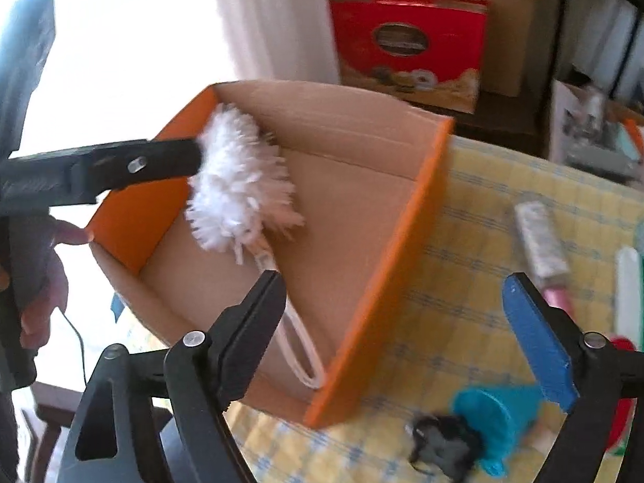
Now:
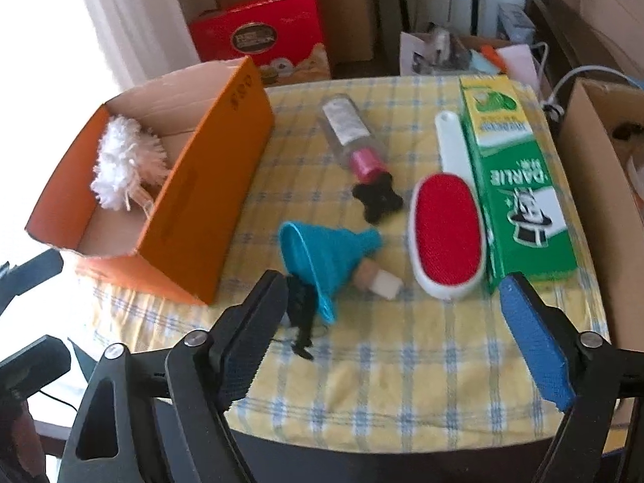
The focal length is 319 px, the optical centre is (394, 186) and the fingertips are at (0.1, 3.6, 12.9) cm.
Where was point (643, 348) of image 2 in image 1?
out of view
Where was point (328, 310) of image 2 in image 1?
[497, 470]
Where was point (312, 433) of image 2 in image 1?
out of view
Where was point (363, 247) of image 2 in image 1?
[537, 406]
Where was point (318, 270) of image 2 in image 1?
[508, 438]
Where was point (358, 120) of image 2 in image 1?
[558, 244]
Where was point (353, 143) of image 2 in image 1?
[551, 279]
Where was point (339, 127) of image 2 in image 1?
[539, 250]
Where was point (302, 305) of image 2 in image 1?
[467, 453]
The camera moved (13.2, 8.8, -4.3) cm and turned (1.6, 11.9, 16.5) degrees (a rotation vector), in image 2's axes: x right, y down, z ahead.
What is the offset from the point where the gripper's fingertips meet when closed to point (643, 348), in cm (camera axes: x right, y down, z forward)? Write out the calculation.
Match in image 1: out of view, so can't triangulate
Estimated depth: about 14.7 cm
Right of the camera: about 17.3 cm
Down from the camera: about 11.2 cm
Offset = (right, down, depth) - fingertips = (17.3, 11.2, 14.7) - (0.1, 3.6, 12.9) = (17.2, 7.6, 1.8) cm
Between the fingers? no
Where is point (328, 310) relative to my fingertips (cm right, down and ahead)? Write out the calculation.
Match in image 1: (497, 470)
Lens distortion: too large to triangulate
Estimated depth: about 19.4 cm
Right of the camera: about -4.3 cm
Down from the camera: about 8.1 cm
Offset = (right, down, depth) - fingertips = (-4.3, 8.1, 19.4) - (0.1, 3.6, 12.9) = (-4.4, 4.5, 6.5) cm
Between the fingers? no
